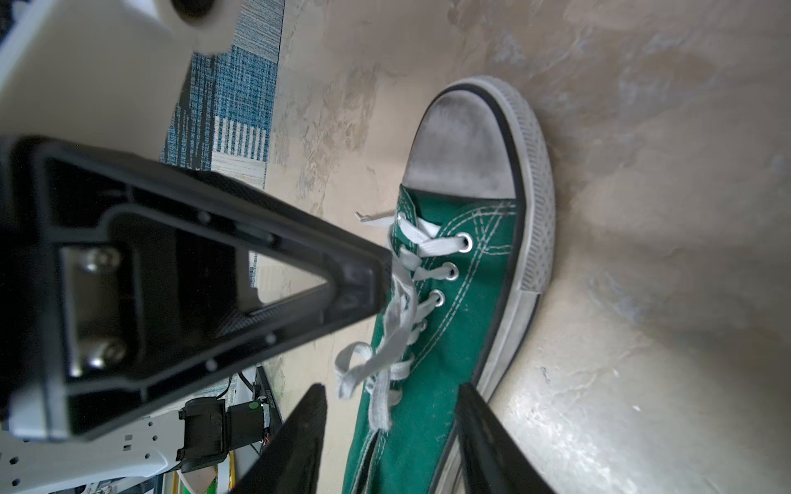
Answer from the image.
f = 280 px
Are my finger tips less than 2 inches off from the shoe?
no
